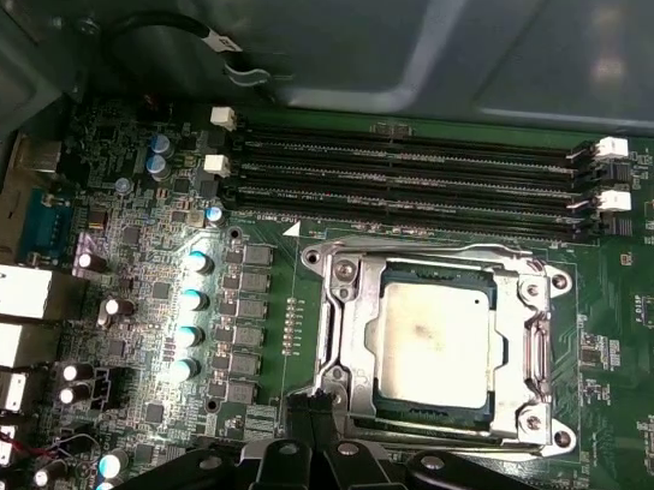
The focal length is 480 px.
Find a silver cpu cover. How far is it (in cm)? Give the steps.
Position in the image: (432, 342)
Opposite edges: (320, 342), (549, 354)
Size in the image = √((549 − 320)² + (354 − 342)²) = 229 px
Real size ≈ 8.2 cm
Distance = focal length × real size / size in the image = 480 × 8.2 / 229 = 17.2 cm
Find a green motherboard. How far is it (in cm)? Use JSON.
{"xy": [146, 228], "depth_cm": 19.7}
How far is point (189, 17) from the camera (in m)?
0.156
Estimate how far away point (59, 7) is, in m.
0.148
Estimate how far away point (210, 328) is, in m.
0.185
